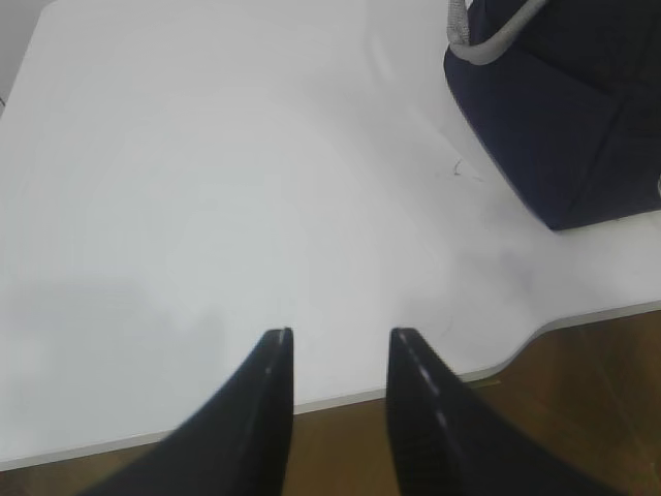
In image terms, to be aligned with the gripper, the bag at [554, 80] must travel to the left.
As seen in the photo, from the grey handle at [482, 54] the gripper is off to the left.
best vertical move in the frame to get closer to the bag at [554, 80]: up
